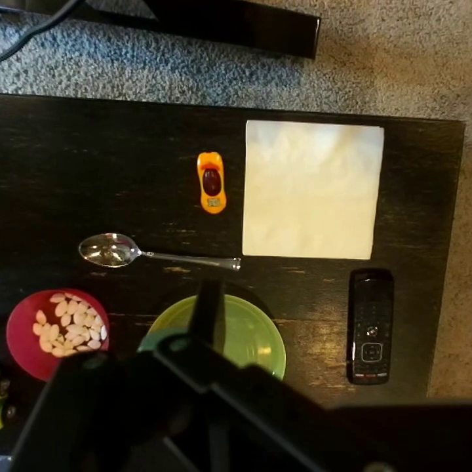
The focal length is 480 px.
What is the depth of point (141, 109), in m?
0.56
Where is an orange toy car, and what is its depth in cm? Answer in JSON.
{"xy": [212, 183], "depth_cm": 58.3}
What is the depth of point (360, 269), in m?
0.62
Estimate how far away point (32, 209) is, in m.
0.59
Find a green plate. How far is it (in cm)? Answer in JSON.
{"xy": [256, 334], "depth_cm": 63.0}
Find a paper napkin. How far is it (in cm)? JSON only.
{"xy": [313, 189], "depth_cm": 59.5}
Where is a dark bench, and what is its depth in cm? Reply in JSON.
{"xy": [103, 170], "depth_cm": 58.0}
